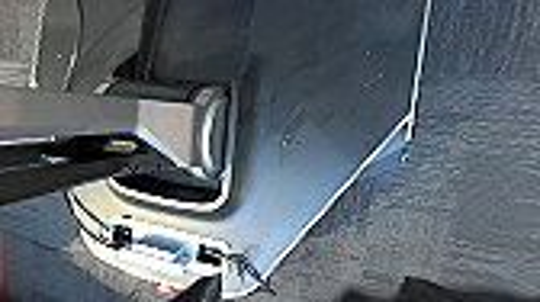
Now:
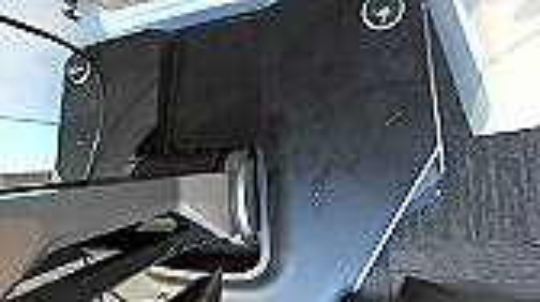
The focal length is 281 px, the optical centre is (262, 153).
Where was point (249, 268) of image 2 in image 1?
[208, 200]
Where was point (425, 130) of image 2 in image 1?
[402, 96]
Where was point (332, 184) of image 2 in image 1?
[301, 136]
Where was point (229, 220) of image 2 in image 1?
[191, 151]
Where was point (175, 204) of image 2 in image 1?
[134, 124]
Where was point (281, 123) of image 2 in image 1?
[262, 66]
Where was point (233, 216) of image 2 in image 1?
[195, 149]
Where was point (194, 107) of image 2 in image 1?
[180, 36]
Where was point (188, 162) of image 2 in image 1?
[160, 89]
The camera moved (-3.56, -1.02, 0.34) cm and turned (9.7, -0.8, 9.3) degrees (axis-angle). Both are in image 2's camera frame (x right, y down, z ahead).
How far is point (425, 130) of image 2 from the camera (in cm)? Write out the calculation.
Match in image 1: (402, 96)
Lens distortion: small
With the camera's turn undone = (402, 96) rotated by (-9.7, 0.8, -9.3) degrees = (396, 122)
Shift in x = 396 - 425 = -29 px
Pixels from centre = 396 - 262 = 134 px
Depth = (focal length * move right - pixels from centre * move ahead) / shift = (281 * (-3.56) - 134 * 0.34) / (-29) = (-1000.36 - 45.56) / (-29) = -1045.92 / (-29) = 36.1 cm
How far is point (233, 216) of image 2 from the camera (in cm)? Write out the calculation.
Match in image 1: (195, 149)
Lens distortion: small
With the camera's turn undone = (195, 149) rotated by (-9.7, 0.8, -9.3) degrees = (202, 207)
Shift in x = 202 - 233 = -31 px
Pixels from centre = 202 - 262 = -60 px
Depth = (focal length * move right - pixels from centre * move ahead) / shift = (281 * (-3.56) - (-60) * 0.34) / (-31) = (-1000.36 - (-20.4)) / (-31) = -979.96 / (-31) = 31.6 cm
